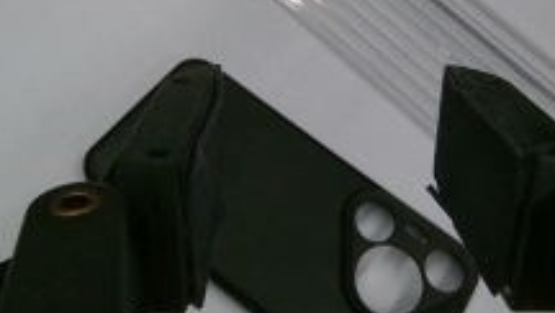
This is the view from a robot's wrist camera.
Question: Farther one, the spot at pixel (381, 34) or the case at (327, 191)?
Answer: the spot at pixel (381, 34)

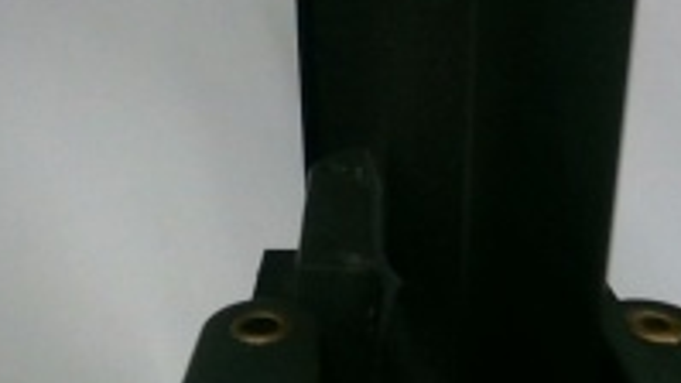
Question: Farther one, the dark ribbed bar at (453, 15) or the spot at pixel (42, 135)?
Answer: the spot at pixel (42, 135)

